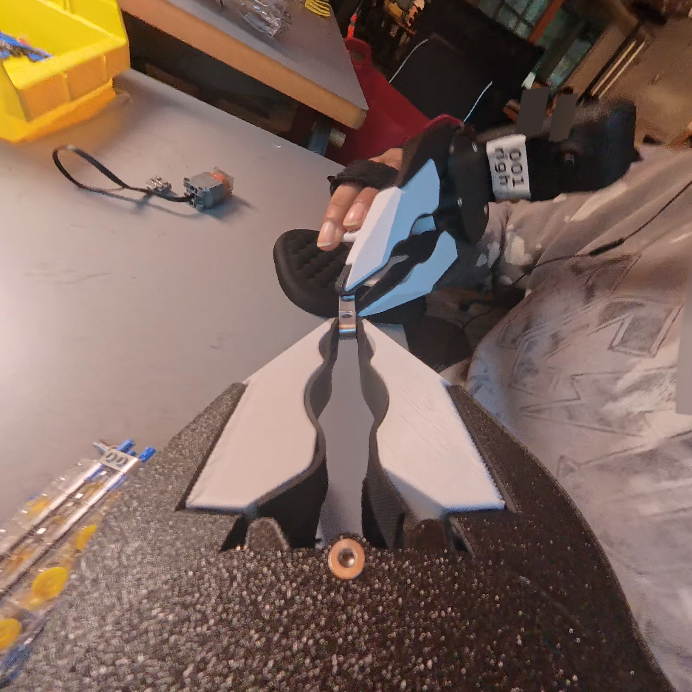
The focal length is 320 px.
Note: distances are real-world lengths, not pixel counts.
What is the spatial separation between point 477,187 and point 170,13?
0.488 m

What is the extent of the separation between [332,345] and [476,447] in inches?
2.45

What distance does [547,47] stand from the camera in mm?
4967

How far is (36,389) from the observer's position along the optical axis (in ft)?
0.618

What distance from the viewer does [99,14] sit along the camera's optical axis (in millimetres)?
367

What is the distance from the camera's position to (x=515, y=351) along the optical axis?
0.947 feet

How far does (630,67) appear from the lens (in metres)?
4.409

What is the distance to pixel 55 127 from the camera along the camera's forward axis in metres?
0.322

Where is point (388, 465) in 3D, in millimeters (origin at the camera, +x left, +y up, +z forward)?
(-10, -27, 71)

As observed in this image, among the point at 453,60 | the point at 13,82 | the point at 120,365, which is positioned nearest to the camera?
the point at 120,365

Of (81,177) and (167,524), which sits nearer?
(167,524)

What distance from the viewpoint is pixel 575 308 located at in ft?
0.850

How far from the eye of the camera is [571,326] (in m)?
0.254

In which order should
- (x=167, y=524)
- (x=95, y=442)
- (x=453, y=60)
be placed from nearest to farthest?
1. (x=167, y=524)
2. (x=95, y=442)
3. (x=453, y=60)

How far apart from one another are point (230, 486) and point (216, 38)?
0.602 metres

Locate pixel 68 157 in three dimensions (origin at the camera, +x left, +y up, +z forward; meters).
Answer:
(0.260, 0.177, 0.314)

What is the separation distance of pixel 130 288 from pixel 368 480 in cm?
23.6

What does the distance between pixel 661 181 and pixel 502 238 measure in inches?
5.48

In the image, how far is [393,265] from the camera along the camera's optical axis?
0.193 metres

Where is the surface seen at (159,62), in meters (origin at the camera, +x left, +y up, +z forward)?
(0.273, 0.415, 0.491)

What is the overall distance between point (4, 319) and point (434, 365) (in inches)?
15.31

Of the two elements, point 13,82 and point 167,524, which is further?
point 13,82

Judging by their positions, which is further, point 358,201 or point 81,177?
point 81,177
